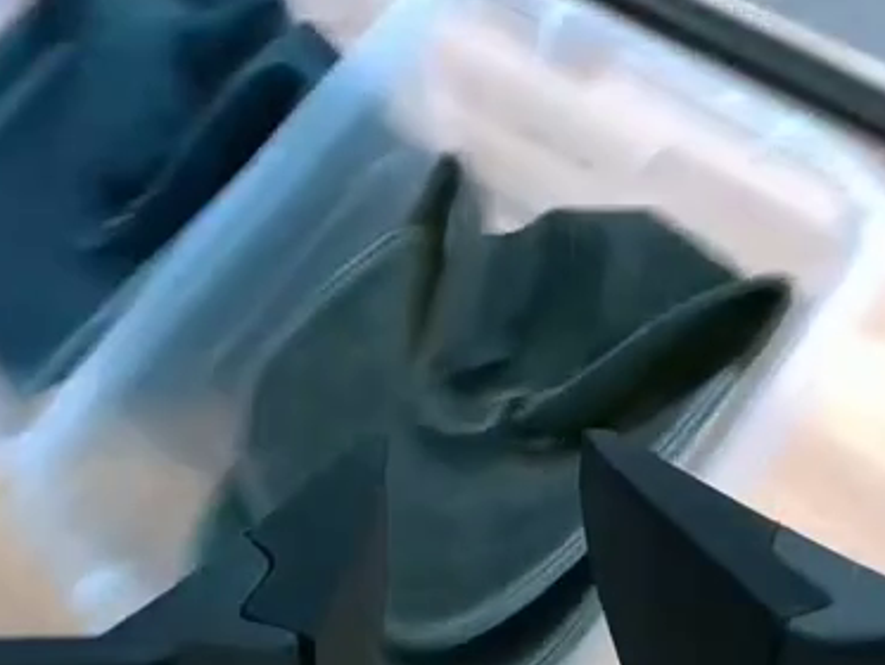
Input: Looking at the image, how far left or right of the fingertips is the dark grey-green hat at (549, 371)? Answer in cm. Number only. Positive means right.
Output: 4.3
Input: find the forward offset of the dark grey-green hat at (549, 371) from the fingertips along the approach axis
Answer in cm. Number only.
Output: 23.1
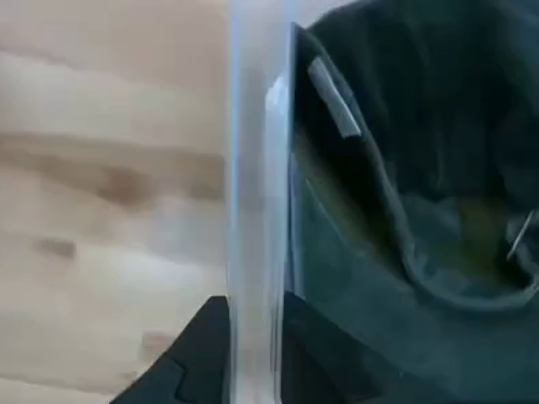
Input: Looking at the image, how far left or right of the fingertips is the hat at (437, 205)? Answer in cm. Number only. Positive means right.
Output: 10.5
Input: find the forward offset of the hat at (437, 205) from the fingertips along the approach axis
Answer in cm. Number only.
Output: 13.1
